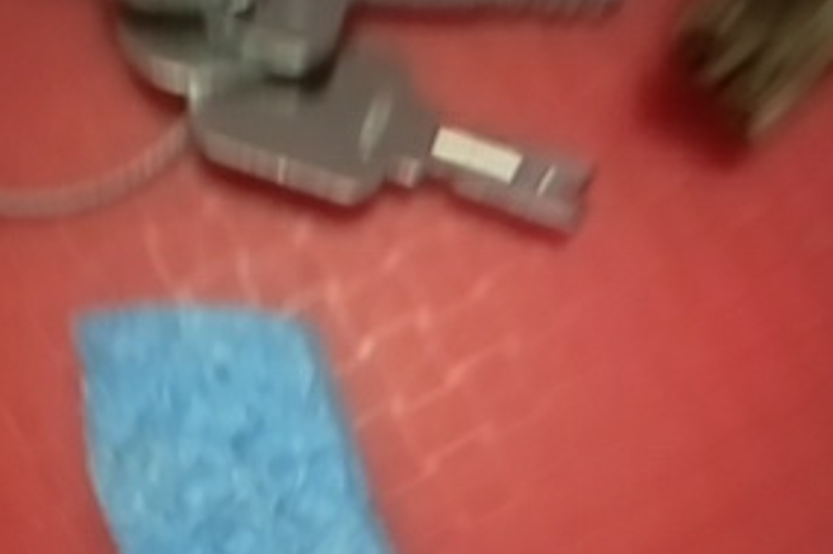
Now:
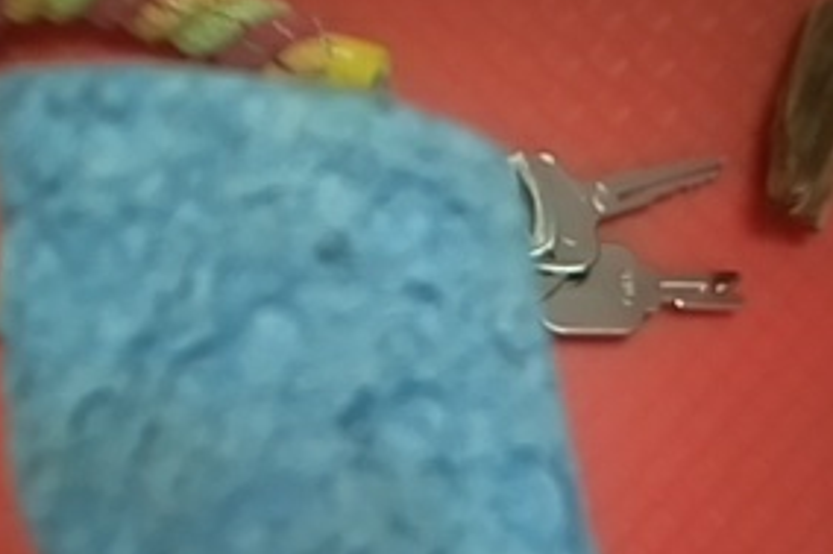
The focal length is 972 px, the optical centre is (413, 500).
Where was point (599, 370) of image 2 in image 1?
[290, 261]
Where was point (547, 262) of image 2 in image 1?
[233, 22]
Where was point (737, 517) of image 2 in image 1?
out of view
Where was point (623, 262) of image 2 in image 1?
[387, 81]
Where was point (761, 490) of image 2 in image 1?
out of view
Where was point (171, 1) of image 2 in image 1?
out of view
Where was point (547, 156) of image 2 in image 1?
out of view
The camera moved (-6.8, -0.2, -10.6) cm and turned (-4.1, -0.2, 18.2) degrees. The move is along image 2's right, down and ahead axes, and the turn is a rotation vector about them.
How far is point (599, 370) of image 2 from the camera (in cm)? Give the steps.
Same point in image 1: (290, 261)
Lens distortion: small
Without the rotation = (290, 261) rotated by (4.1, 0.2, -18.2) degrees = (210, 238)
Disparity in x = 210 - 599 = -389 px
Pixels from centre = 210 - 413 = -203 px
Depth = (focal length * move right - pixels from centre * move ahead) / disparity = (972 * (-6.8) - (-203) * (-10.6)) / (-389) = (-6609.6 - 2151.8) / (-389) = -8761.4 / (-389) = 22.5 cm
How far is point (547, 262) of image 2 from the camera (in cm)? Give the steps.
Same point in image 1: (233, 22)
Lens distortion: too large to triangulate
Estimated depth: about 21.4 cm
